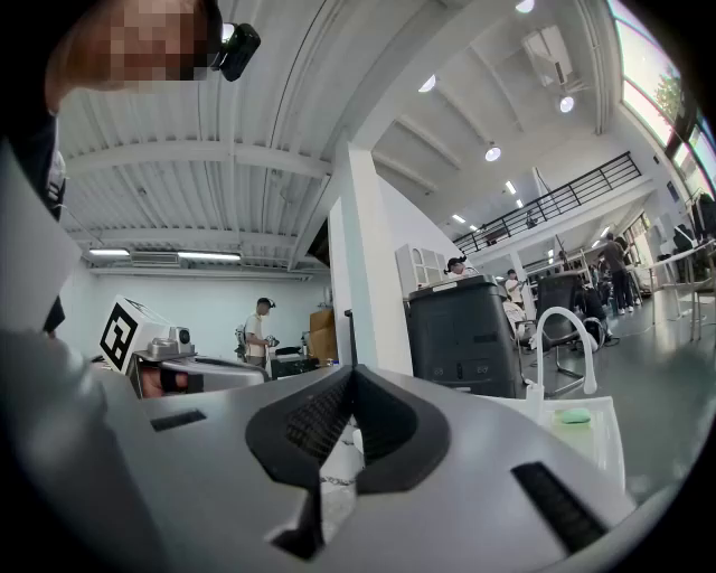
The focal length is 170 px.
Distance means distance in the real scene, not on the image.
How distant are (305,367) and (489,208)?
731.1 cm

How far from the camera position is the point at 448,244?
3.315 metres

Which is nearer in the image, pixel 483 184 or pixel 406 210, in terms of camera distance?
pixel 406 210

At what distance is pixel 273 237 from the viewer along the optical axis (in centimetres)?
291.5

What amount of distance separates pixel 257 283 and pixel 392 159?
5.362 m

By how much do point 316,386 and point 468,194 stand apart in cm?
703.1

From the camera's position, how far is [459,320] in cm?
80.0

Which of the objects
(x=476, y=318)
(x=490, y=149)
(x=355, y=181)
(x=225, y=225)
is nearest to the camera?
(x=476, y=318)

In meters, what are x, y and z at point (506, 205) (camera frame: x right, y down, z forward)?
(5.197, -2.735, 4.468)

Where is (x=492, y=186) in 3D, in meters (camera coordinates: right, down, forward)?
(4.543, -3.269, 4.318)

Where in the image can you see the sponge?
(574,416)

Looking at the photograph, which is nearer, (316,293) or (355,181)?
(355,181)

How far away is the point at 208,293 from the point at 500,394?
201.96 inches

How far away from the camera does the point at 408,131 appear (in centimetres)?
370.1

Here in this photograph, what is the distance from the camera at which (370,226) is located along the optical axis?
102.3 cm

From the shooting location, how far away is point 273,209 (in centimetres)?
227.6

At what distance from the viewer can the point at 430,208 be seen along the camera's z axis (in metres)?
6.126

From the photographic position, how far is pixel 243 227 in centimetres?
250.7
